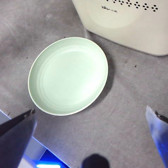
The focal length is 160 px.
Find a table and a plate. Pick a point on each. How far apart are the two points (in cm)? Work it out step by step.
Table: pixel (136, 93), depth: about 34.2 cm
Plate: pixel (68, 75), depth: about 39.0 cm
Difference across the image: about 15.8 cm
Depth difference = 39.0 - 34.2 = 4.8 cm
Total distance = sqrt(difference across the image^2 + depth difference^2) = sqrt(15.8^2 + 4.8^2) = 16.5 cm
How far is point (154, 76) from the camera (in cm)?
34.5
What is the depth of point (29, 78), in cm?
38.8
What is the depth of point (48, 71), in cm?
40.5
